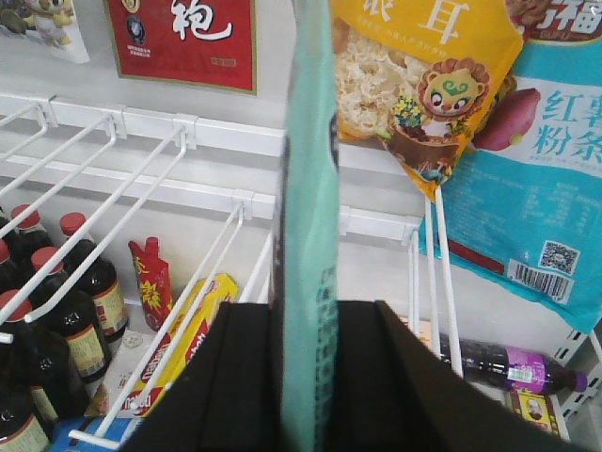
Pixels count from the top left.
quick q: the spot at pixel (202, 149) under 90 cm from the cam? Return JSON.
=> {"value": true}
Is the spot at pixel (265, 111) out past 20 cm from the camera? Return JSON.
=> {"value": true}
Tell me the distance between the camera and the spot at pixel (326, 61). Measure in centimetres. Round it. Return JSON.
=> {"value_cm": 9}
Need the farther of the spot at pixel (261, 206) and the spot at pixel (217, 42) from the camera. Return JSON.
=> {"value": "spot at pixel (261, 206)"}
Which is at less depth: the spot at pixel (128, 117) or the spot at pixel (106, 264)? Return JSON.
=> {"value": "spot at pixel (128, 117)"}
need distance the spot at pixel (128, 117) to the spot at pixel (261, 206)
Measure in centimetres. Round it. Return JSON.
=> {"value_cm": 19}
